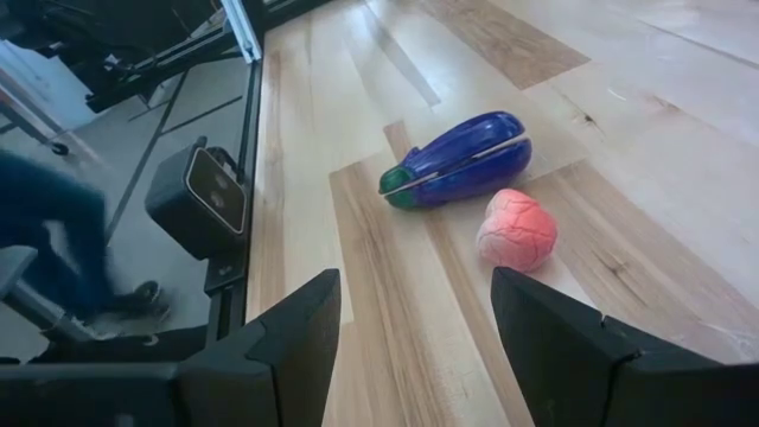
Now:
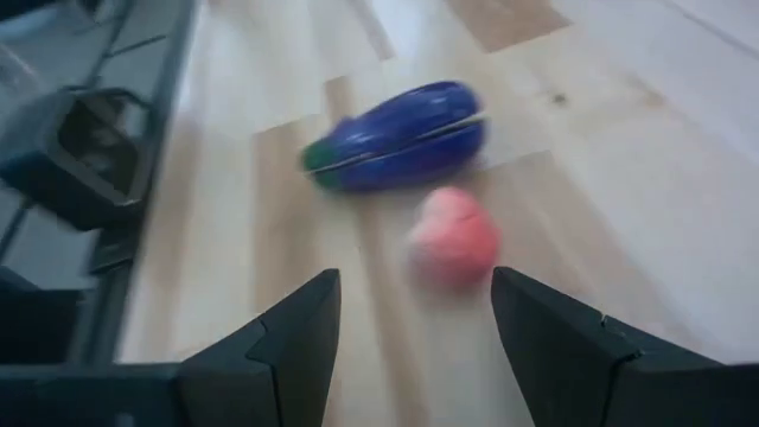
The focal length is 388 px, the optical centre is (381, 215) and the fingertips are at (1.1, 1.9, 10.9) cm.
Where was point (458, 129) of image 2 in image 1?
[507, 147]
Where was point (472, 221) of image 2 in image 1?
[533, 211]
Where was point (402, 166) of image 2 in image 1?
[462, 182]
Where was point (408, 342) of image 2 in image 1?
[489, 315]
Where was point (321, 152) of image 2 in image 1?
[394, 177]
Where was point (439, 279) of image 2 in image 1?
[510, 262]
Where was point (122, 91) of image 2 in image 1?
[220, 149]
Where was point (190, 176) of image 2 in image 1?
[281, 210]
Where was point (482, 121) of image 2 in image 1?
[525, 140]
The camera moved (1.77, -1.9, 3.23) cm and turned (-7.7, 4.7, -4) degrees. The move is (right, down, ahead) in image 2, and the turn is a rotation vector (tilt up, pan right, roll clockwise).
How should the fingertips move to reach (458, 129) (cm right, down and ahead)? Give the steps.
Match in image 1: (507, 147)
Lens distortion: small
Corrected for the turn = (507, 147) rotated by (7.7, -4.7, 4) degrees = (482, 102)
Shift in y = 102 − 129 = -27 px
Pixels from centre = 102 − 215 = -113 px
Depth = (focal length × move down − pixels from centre × move ahead) ÷ shift = (388 × (-1.9) − (-113) × 3.23) ÷ (-27) = (-737.2 − (-364.99)) ÷ (-27) = -372.21 ÷ (-27) = 13.8 cm
Right of the camera = (x − centre x) × depth ÷ focal length = (458 − 381) × 13.8 ÷ 388 = 2.7 cm
Down from the camera = (y − centre y) × depth ÷ focal length = (129 − 215) × 13.8 ÷ 388 = -3.1 cm
From the fingertips = (right, down, depth) − fingertips = (2.7, -3.1, 13.8) − (1.1, 1.9, 10.9) = (1.6, -5.0, 2.9) cm
Between the fingers? no
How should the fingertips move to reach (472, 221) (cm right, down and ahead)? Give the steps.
Match in image 1: (533, 211)
Lens distortion: small
Corrected for the turn = (533, 211) rotated by (7.7, -4.7, 4) degrees = (500, 169)
Shift in y = 169 − 221 = -52 px
Pixels from centre = 169 − 215 = -46 px
Depth = (focal length × move down − pixels from centre × move ahead) ÷ shift = (388 × (-1.9) − (-46) × 3.23) ÷ (-52) = (-737.2 − (-148.58)) ÷ (-52) = -588.62 ÷ (-52) = 11.3 cm
Right of the camera = (x − centre x) × depth ÷ focal length = (472 − 381) × 11.3 ÷ 388 = 2.7 cm
Down from the camera = (y − centre y) × depth ÷ focal length = (221 − 215) × 11.3 ÷ 388 = 0.2 cm
From the fingertips = (right, down, depth) − fingertips = (2.7, 0.2, 11.3) − (1.1, 1.9, 10.9) = (1.6, -1.7, 0.4) cm
Between the fingers? maybe
